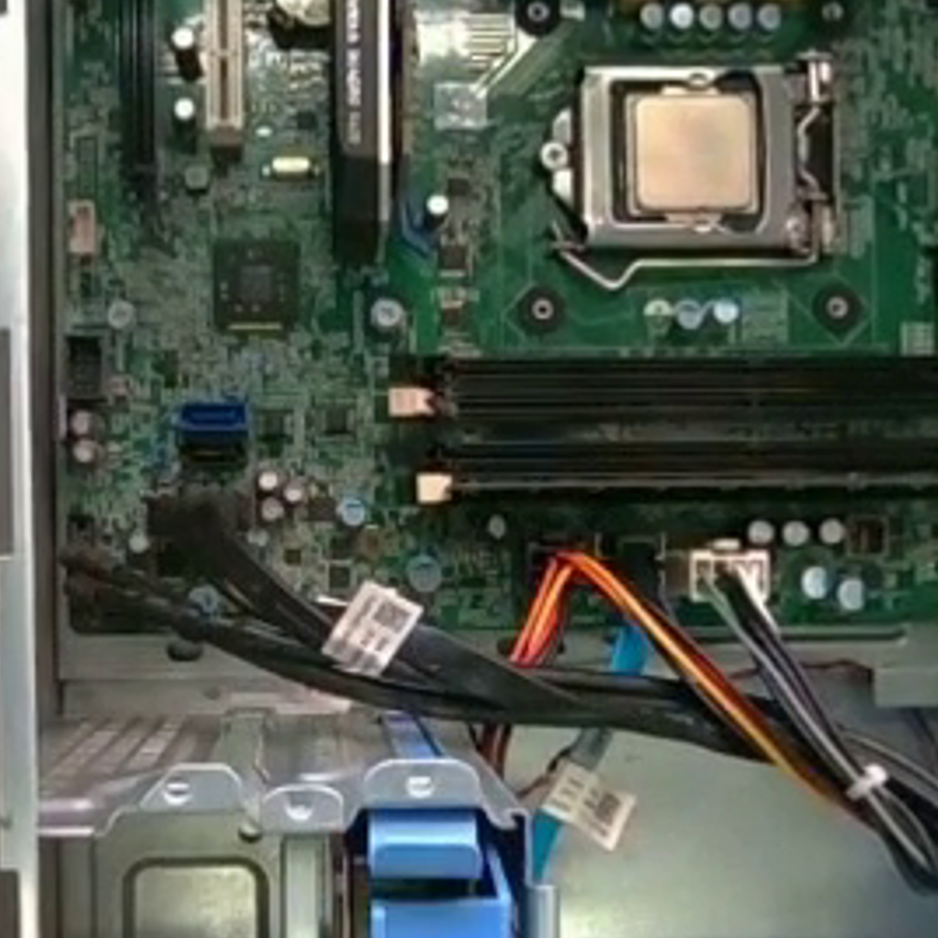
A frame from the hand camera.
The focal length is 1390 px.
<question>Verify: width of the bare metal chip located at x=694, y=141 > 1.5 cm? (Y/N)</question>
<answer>Y</answer>
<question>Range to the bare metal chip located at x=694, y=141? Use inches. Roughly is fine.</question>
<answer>14 in</answer>
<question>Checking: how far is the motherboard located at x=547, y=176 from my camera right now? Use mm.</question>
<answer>348 mm</answer>
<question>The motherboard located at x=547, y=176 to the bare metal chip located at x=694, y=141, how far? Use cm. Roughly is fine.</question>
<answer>4 cm</answer>
